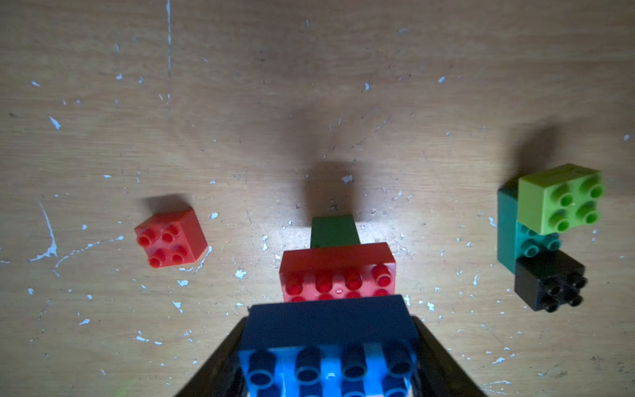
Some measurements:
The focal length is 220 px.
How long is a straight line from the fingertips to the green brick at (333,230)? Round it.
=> 7 cm
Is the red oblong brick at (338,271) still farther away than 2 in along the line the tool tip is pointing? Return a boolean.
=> false
